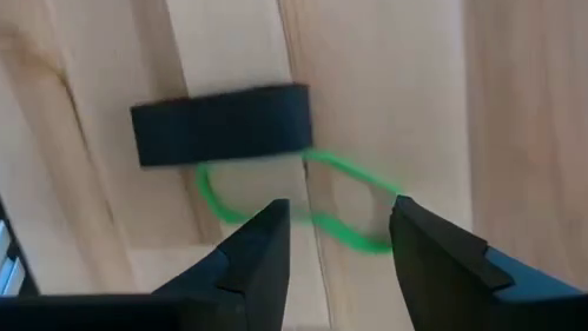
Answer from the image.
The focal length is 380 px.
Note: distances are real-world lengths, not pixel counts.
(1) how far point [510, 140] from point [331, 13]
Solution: approx. 66 mm
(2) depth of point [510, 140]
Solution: approx. 111 mm
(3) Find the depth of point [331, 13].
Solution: approx. 110 mm
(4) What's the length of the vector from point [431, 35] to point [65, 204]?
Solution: approx. 149 mm
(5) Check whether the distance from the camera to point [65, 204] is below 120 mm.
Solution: no
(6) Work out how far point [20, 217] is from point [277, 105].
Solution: approx. 127 mm
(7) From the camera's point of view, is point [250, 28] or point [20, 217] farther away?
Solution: point [20, 217]
